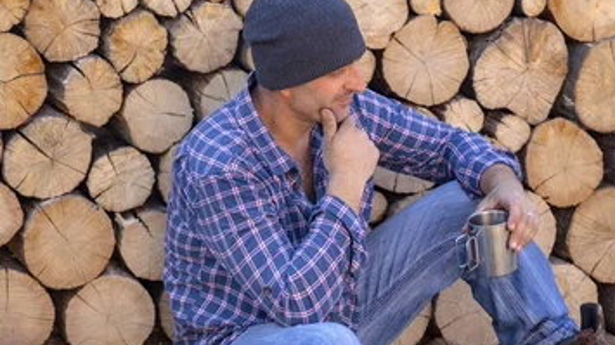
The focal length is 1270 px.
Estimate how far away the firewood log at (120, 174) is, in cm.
379.9
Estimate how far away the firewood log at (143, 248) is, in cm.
385.0
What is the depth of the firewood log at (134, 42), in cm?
372.5
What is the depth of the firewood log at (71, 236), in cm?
373.4
